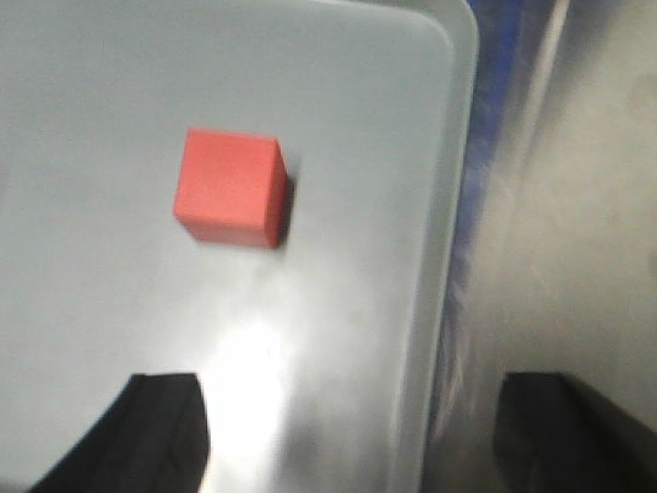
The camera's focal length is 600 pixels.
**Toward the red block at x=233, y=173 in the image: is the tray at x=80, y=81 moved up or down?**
down

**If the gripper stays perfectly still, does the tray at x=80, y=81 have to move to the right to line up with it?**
yes

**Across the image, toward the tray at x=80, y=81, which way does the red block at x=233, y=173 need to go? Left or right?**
left

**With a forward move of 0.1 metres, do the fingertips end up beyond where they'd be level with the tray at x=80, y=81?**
no

